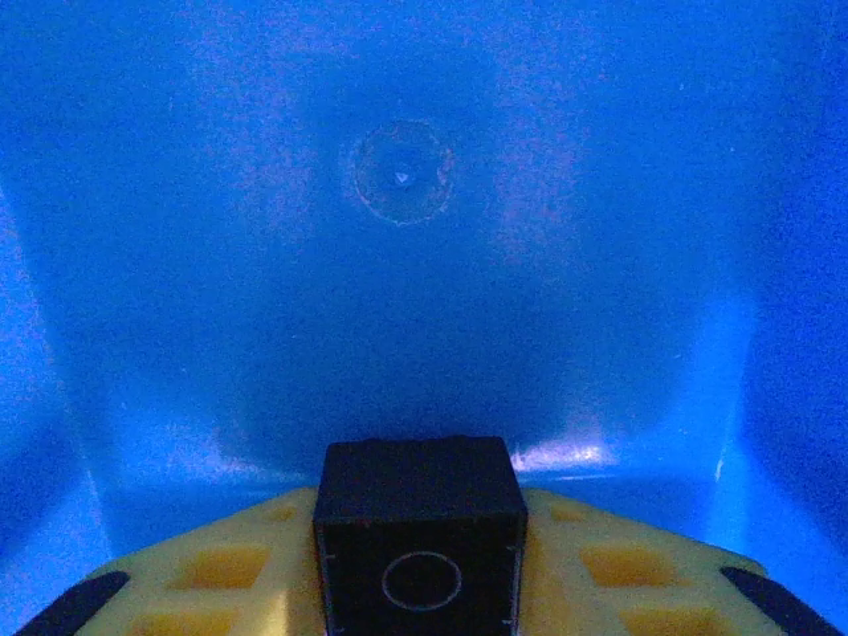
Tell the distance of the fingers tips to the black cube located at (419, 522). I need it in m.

0.018

